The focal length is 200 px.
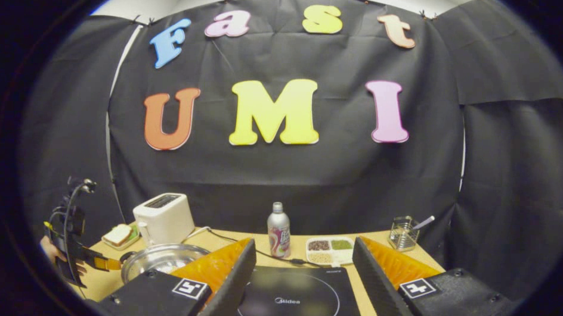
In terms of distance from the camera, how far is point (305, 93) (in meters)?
0.761

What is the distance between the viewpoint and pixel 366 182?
0.743m

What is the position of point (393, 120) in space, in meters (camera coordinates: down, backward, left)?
(-0.187, -0.700, -0.466)

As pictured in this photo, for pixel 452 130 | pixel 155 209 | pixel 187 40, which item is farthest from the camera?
pixel 187 40

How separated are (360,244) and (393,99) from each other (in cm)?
79.6

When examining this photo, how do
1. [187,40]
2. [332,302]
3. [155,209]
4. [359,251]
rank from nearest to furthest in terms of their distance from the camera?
[359,251]
[332,302]
[155,209]
[187,40]

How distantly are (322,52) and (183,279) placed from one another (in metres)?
0.931

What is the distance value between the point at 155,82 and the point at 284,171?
0.853m

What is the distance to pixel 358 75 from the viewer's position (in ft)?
2.367

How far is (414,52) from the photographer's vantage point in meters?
0.645

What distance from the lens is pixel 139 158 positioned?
782 millimetres

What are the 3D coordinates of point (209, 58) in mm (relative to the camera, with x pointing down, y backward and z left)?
(-534, -753, 354)

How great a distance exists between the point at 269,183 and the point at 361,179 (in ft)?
1.261

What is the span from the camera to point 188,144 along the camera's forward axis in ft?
2.554

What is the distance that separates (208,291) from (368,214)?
827 mm

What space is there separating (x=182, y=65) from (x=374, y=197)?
1145mm

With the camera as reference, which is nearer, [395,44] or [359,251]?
[359,251]

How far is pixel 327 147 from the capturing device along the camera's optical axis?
2.497 ft

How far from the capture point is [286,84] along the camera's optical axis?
0.763 meters

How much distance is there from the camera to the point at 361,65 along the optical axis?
71.4 cm

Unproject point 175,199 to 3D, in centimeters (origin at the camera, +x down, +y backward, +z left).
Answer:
(16.4, -61.3, 39.1)

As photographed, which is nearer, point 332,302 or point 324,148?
point 332,302

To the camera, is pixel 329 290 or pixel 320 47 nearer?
pixel 329 290
